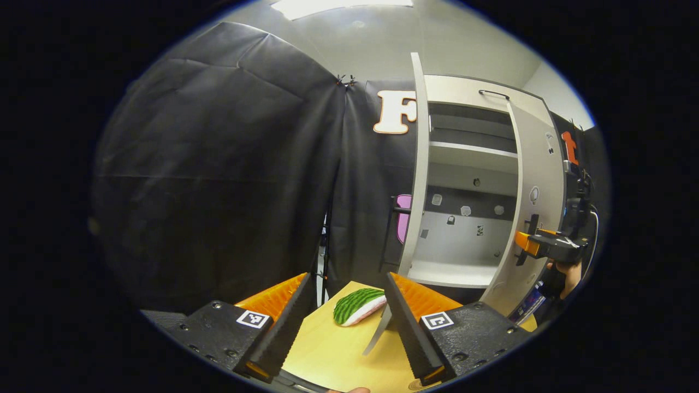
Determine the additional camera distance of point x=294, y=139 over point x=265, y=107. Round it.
Looks like 13 centimetres.

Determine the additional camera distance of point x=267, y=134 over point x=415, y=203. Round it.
Looks like 24 centimetres.

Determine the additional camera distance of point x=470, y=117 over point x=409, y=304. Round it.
Looks like 33 centimetres.

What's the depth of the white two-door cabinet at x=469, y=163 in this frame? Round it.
Estimated at 52 centimetres.

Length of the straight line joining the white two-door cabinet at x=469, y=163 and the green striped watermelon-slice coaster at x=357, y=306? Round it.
Estimated: 77 centimetres.

